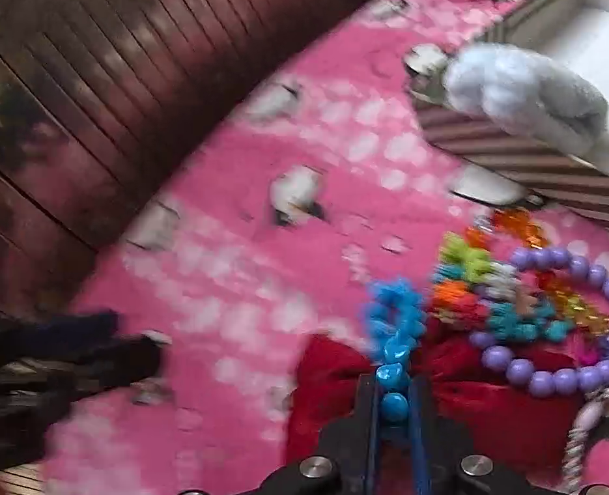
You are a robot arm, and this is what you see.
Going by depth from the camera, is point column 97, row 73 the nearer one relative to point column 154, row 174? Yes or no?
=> yes
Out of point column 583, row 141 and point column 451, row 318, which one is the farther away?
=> point column 583, row 141
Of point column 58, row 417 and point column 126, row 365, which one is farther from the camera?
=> point column 126, row 365
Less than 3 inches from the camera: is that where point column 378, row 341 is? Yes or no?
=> no
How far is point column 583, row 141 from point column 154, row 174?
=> 16.3 inches
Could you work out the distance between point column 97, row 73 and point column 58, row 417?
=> 13.8 inches
